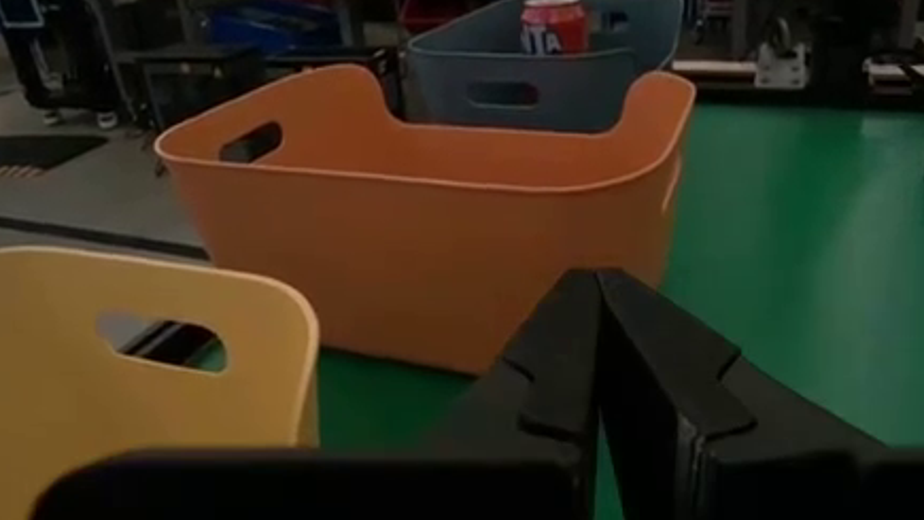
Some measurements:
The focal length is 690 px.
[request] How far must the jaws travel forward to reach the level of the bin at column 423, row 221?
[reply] 19.6 cm
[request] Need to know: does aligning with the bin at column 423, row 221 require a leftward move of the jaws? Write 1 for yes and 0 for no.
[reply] 1
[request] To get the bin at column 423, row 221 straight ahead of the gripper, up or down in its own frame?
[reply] down
